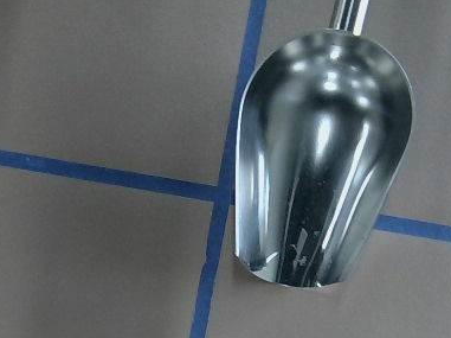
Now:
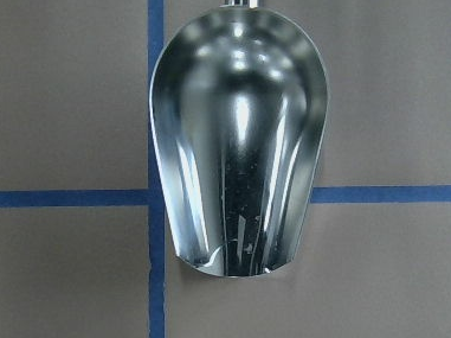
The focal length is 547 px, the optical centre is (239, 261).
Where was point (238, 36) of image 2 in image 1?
[333, 58]
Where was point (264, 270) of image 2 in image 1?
[316, 285]
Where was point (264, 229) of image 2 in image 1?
[323, 245]
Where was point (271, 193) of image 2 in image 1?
[337, 213]
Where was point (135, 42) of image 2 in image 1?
[230, 43]
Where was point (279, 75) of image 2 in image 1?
[366, 102]
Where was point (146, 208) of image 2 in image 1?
[211, 204]
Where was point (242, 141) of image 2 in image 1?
[318, 157]
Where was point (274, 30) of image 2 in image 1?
[369, 58]
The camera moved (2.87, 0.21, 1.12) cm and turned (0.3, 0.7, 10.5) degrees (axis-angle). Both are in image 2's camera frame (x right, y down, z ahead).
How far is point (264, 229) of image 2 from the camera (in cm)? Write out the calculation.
Same point in image 1: (323, 245)
Lens distortion: small
Corrected for the turn = (323, 245) rotated by (-0.3, -0.7, -10.5) degrees = (312, 233)
Parallax in x = 312 - 264 = 48 px
Pixels from centre = 312 - 239 = 73 px
Depth = (focal length * move right - pixels from centre * move ahead) / parallax = (547 * 2.87 - 73 * 1.12) / 48 = (1569.89 - 81.76) / 48 = 1488.13 / 48 = 31.0 cm
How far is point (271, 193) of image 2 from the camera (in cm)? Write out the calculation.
Same point in image 1: (337, 213)
Lens distortion: small
Corrected for the turn = (337, 213) rotated by (-0.3, -0.7, -10.5) degrees = (320, 200)
Parallax in x = 320 - 271 = 49 px
Pixels from centre = 320 - 239 = 81 px
Depth = (focal length * move right - pixels from centre * move ahead) / parallax = (547 * 2.87 - 81 * 1.12) / 49 = (1569.89 - 90.72) / 49 = 1479.17 / 49 = 30.2 cm
